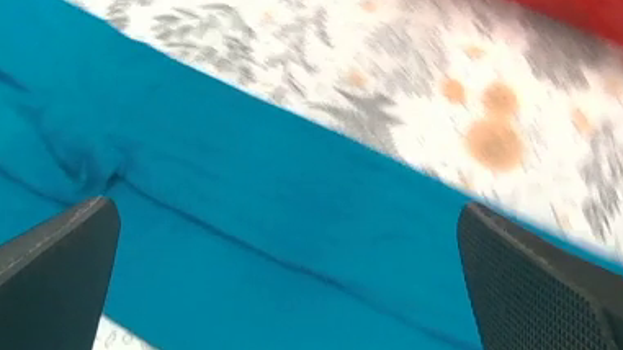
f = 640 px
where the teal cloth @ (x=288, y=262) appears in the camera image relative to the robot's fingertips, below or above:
below
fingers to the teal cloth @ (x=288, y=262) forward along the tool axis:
140 mm
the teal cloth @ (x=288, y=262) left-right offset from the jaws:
right 1 mm
